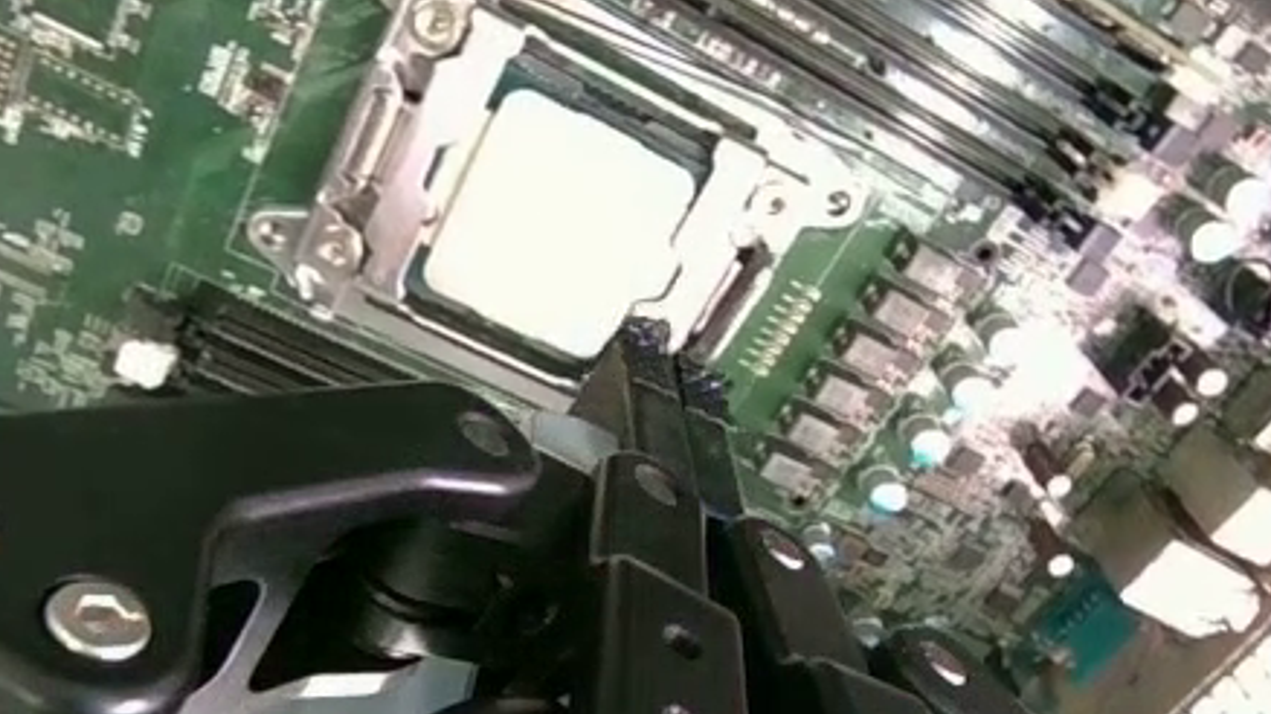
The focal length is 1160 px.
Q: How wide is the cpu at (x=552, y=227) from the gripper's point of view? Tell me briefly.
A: About 43 millimetres.
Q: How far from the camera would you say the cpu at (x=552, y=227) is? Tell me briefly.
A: It's roughly 214 millimetres from the lens.
